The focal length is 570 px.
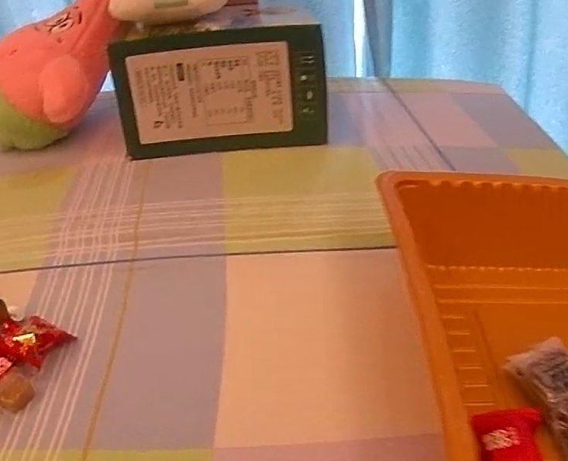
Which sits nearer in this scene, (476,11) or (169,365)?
(169,365)

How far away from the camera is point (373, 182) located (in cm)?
53.6

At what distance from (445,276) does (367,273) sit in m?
0.059

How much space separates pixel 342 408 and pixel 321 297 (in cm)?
9.7

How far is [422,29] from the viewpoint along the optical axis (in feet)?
2.779

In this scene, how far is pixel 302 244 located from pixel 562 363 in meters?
0.215

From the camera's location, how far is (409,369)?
0.344 metres

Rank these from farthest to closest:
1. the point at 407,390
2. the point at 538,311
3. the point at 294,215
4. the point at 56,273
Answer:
the point at 294,215 → the point at 56,273 → the point at 538,311 → the point at 407,390

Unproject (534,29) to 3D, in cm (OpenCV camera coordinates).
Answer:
(37.9, -31.2, 77.8)

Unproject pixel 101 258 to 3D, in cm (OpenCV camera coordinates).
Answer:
(-14.2, 2.0, 44.3)

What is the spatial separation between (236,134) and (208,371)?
0.991 ft

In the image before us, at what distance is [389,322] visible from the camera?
379mm

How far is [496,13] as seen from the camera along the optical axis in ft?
2.565

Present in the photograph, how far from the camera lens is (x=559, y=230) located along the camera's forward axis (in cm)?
41.8

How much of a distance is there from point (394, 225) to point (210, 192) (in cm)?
21.2

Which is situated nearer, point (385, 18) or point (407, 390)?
point (407, 390)

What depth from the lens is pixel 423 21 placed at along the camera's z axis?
840 millimetres

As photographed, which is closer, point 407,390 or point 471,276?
point 407,390

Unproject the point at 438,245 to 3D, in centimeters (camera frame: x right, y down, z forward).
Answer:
(11.4, 0.8, 42.0)

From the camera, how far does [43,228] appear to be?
0.485m

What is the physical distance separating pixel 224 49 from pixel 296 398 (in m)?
0.349

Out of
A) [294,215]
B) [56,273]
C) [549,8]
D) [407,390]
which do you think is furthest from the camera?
[549,8]

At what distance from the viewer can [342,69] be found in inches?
32.62
